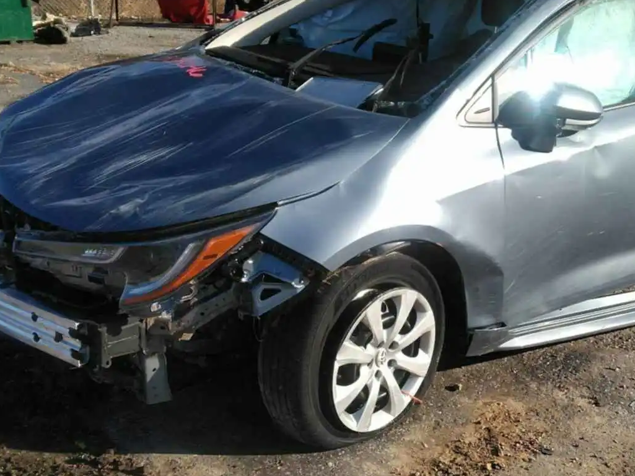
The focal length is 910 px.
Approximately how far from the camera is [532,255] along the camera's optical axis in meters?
3.60

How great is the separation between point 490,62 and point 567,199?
2.10ft

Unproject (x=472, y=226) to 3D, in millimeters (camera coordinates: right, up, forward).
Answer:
(580, 42, 3383)

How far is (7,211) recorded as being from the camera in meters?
3.61

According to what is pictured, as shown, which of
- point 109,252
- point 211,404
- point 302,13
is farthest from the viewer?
point 302,13

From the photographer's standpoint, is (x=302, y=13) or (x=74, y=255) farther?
(x=302, y=13)

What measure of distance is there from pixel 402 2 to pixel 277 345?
1962mm

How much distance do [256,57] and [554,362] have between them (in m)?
1.97

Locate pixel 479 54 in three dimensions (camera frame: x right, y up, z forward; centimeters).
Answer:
(64, 73, 358)

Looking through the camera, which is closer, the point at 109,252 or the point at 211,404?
the point at 109,252

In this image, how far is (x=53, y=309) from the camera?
3102mm

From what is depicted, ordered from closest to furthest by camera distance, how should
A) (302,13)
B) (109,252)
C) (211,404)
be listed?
(109,252), (211,404), (302,13)

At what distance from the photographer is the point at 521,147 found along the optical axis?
351 cm

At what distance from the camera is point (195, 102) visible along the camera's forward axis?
3.78m

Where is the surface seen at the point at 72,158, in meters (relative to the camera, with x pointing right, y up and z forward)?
(-0.94, 0.31, 3.59)

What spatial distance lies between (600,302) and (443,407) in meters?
0.88

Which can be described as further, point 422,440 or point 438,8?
point 438,8

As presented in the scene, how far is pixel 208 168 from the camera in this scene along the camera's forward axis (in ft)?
10.7

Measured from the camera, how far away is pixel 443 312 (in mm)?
3468

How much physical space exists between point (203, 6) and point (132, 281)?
13336 millimetres

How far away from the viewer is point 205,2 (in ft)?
51.5

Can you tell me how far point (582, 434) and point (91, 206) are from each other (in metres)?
2.04

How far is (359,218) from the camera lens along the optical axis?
3100 mm
